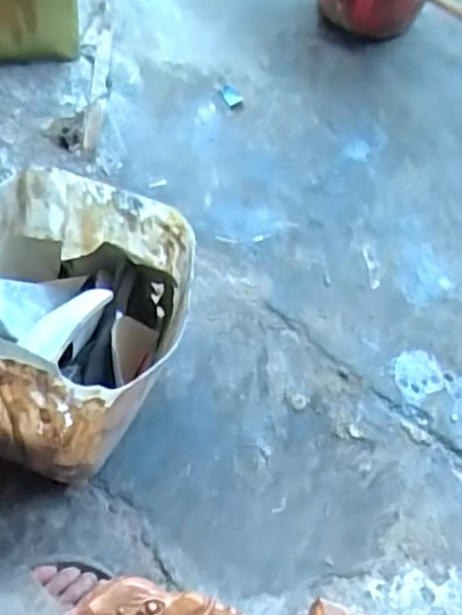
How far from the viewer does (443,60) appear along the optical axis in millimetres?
1079

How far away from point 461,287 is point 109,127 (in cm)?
48.5

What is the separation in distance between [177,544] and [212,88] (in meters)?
0.63

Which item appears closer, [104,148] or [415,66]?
[104,148]

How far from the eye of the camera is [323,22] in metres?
1.06

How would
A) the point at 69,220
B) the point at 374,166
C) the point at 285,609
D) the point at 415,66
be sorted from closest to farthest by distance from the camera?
the point at 285,609
the point at 69,220
the point at 374,166
the point at 415,66

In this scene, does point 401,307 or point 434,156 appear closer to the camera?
point 401,307

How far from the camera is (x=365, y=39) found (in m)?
1.07

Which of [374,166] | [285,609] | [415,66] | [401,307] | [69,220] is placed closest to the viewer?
[285,609]

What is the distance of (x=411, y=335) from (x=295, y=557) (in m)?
0.30

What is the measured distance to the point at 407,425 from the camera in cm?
76.0

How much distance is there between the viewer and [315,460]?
0.71 metres

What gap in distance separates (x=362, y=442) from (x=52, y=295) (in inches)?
13.89

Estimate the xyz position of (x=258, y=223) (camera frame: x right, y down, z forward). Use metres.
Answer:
(0.033, -0.104, 0.886)

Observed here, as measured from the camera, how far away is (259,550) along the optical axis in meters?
0.65

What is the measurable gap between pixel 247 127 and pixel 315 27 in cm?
22.4

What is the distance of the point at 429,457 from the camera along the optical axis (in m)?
0.74

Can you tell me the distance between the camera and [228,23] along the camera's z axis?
1.12m

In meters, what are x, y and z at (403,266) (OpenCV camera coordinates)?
(0.208, -0.048, 0.873)

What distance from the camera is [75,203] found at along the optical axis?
2.173 ft

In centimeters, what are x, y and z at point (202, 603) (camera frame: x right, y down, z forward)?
(-1.9, 19.9, 46.0)

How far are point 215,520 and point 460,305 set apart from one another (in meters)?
0.40

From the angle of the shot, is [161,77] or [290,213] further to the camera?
[161,77]
